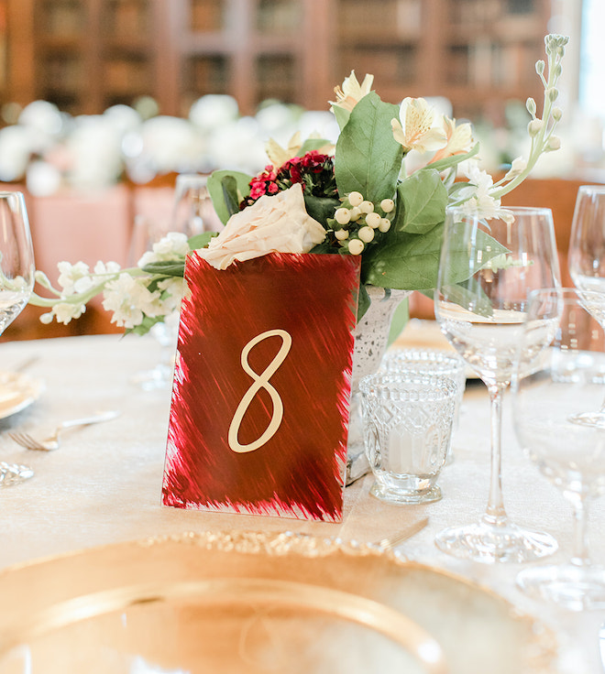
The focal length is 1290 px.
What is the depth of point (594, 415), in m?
0.713
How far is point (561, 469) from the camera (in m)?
0.652
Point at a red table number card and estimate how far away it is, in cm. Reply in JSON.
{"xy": [263, 386], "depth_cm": 78.8}
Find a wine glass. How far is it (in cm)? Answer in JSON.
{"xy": [492, 344], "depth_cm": 72.4}
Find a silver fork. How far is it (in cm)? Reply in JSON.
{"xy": [59, 429], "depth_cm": 92.4}
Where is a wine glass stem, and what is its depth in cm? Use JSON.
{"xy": [496, 459], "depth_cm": 73.2}
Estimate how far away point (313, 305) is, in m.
0.785
